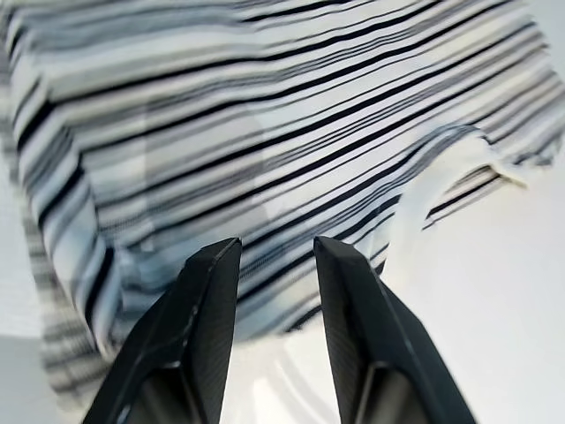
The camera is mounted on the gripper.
Looking through the camera, the surface at x=327, y=224 is about 13 centimeters away.
The surface at x=347, y=278 sits 7 centimeters from the camera.
Going straight from the surface at x=353, y=35 to the surface at x=222, y=362 covers 18 centimeters.
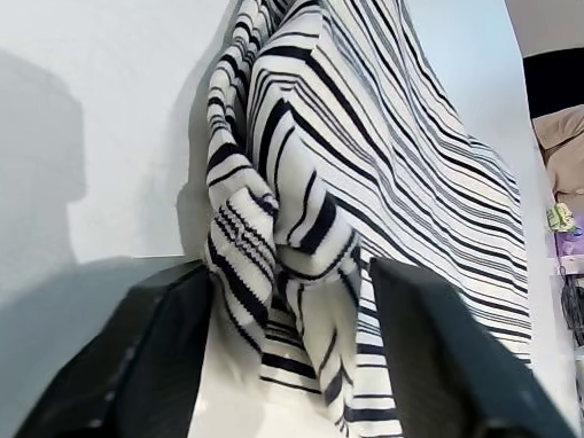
Looking through the camera, the surface at x=310, y=23 is about 13 centimeters away.
The surface at x=197, y=180 sits 10 centimeters from the camera.
Going straight from the surface at x=203, y=264 to the surface at x=267, y=172 covers 3 centimeters.
